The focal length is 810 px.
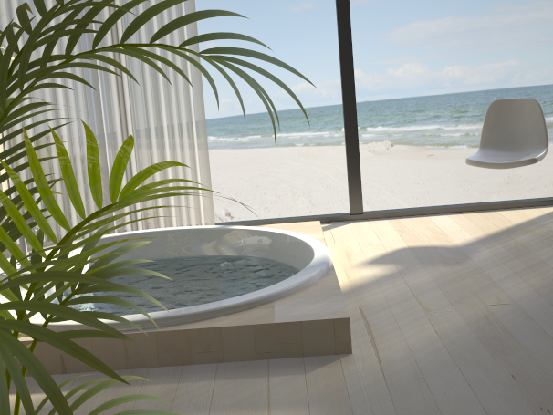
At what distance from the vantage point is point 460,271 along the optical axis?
11.9ft

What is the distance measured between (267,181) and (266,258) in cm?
1116

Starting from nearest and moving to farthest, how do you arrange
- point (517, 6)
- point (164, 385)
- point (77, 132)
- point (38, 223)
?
point (38, 223) → point (164, 385) → point (77, 132) → point (517, 6)

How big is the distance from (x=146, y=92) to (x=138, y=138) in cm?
27

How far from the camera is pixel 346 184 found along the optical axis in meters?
15.2

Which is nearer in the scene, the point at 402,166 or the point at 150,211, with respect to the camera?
the point at 150,211

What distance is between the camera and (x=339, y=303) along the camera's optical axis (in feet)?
9.41

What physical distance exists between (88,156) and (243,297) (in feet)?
6.52

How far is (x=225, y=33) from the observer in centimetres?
118

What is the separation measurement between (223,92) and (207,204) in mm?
10248

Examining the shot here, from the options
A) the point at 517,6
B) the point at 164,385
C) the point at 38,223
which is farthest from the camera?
the point at 517,6

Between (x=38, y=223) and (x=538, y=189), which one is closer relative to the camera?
(x=38, y=223)

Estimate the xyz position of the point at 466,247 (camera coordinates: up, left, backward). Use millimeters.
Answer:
(-196, -935, -4025)

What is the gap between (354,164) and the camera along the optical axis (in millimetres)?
4819

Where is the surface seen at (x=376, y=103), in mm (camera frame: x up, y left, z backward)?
(1926, -1844, -14928)

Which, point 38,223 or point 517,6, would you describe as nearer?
point 38,223

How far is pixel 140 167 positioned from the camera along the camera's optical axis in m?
4.68

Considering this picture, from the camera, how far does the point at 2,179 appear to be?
128cm

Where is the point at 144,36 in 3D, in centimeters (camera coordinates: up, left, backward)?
(99, 76, -458)

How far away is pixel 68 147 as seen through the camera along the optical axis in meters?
4.71

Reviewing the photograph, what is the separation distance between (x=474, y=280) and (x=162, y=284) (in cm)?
138

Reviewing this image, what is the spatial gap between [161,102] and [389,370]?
8.34ft

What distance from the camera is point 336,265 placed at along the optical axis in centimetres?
387
